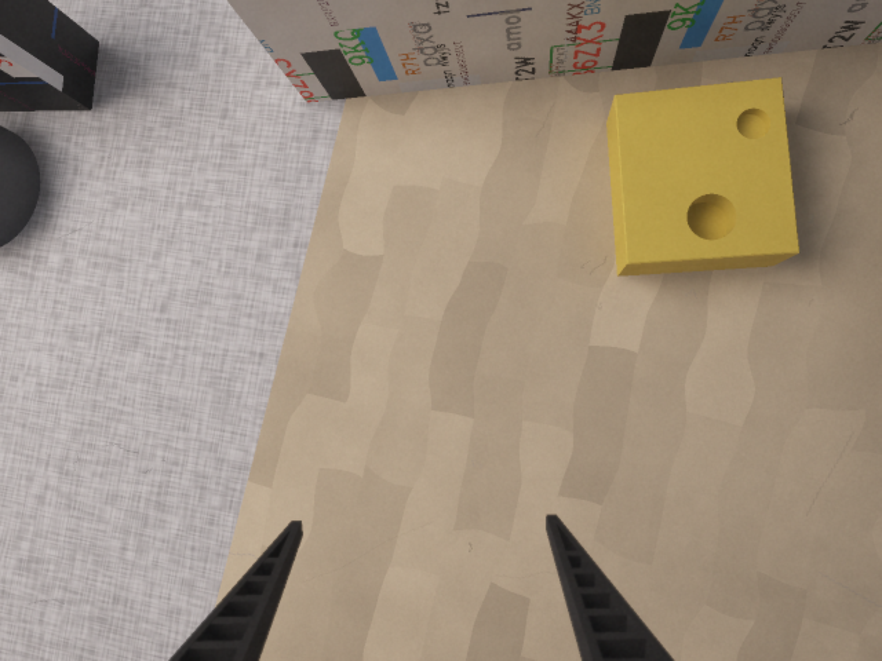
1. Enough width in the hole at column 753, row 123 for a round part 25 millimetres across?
no
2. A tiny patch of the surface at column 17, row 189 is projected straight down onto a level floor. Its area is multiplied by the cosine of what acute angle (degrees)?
88 deg
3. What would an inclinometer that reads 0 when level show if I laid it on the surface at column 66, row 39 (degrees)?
90 deg
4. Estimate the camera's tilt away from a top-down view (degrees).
10 deg
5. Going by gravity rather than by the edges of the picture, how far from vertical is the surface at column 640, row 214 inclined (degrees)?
90 deg
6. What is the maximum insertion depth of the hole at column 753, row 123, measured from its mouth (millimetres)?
5 millimetres
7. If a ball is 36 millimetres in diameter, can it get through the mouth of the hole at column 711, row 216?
no
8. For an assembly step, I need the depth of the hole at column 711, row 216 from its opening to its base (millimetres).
11 millimetres
